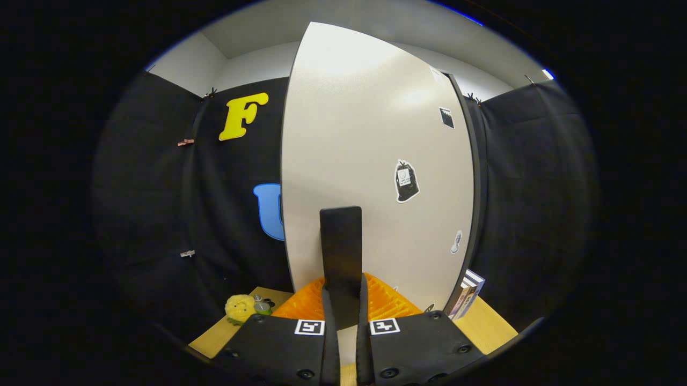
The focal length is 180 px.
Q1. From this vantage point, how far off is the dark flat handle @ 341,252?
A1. Estimated at 115 millimetres.

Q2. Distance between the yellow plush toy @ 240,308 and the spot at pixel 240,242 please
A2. They're about 386 millimetres apart.

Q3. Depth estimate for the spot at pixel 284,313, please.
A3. That's 76 millimetres.

